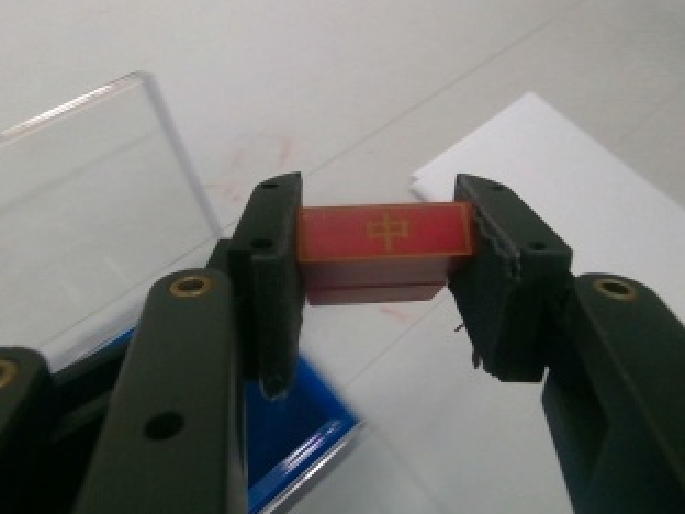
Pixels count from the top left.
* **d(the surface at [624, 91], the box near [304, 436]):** 11 inches.
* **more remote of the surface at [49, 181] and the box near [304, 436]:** The surface at [49, 181].
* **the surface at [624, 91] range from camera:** 12 inches.
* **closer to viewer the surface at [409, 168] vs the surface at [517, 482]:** The surface at [517, 482].
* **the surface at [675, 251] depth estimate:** 10 inches.
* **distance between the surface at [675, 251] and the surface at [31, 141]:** 13 inches.
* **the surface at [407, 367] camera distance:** 8 inches.
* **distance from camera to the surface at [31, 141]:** 9 inches.
